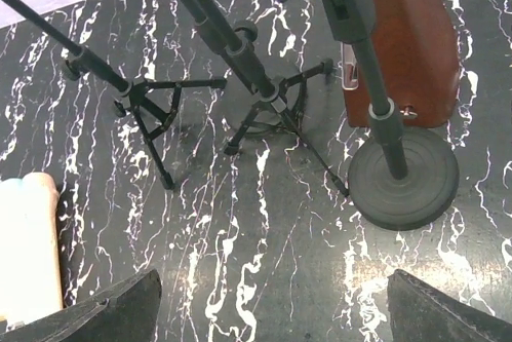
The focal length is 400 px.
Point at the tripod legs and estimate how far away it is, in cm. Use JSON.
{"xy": [154, 152], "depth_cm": 50.0}
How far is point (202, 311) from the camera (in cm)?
46.8
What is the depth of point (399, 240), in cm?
40.4
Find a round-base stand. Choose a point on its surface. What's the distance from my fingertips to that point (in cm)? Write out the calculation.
Where the fingertips would meet: pixel (271, 279), depth ≈ 14.9 cm
Round-base stand: pixel (403, 181), depth ≈ 40.0 cm
Forward = object depth − fingertip depth = 40.0 − 14.9 = 25.1 cm
Right of the fingertips ≈ 12.9 cm
Down from the fingertips ≈ -6.4 cm
Straight-line distance = √(forward² + right² + down²) = √(25.1² + 12.9² + (-6.4)²) = 28.9 cm
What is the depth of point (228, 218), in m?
0.484
